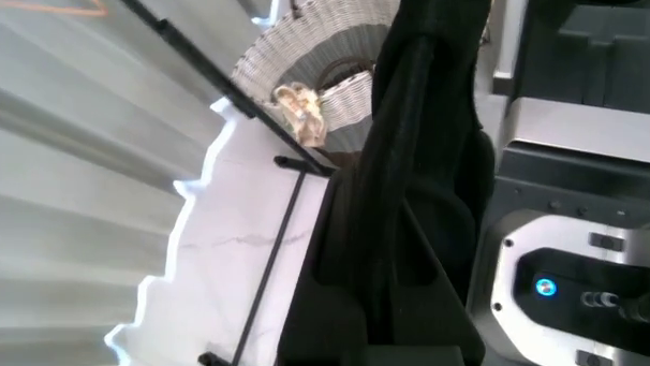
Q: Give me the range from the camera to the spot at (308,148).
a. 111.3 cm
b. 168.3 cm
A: a.
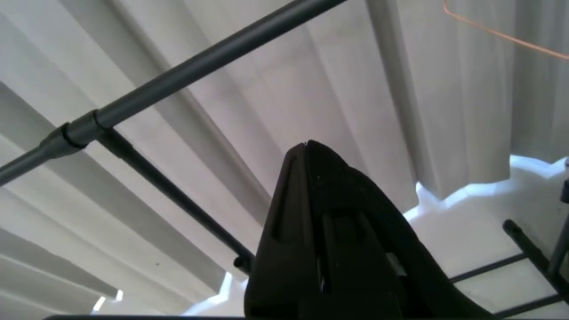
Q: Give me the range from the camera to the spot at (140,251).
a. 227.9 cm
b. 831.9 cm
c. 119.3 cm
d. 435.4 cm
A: c.
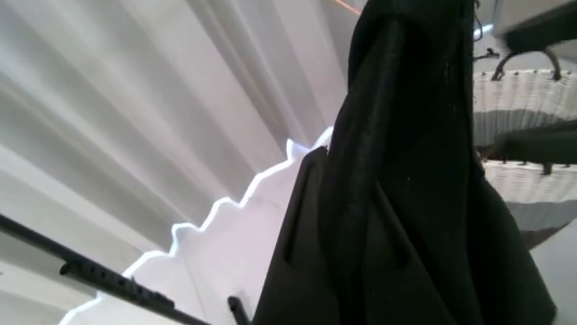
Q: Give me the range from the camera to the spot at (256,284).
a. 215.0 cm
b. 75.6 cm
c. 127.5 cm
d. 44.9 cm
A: c.
